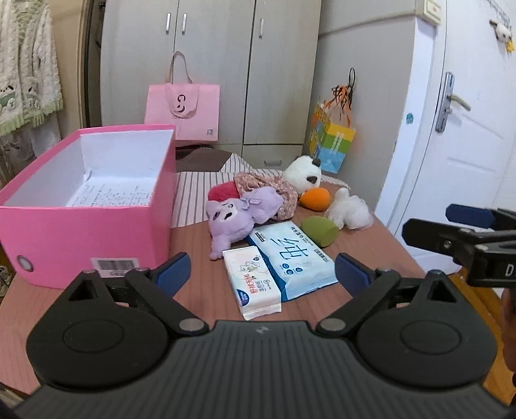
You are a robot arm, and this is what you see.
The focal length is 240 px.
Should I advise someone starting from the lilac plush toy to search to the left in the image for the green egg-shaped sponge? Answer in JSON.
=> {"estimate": "no"}
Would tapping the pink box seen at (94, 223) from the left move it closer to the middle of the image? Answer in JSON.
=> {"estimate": "yes"}
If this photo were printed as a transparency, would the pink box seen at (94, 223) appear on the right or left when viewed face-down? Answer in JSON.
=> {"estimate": "right"}
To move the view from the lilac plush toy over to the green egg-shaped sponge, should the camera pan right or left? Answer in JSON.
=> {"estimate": "right"}
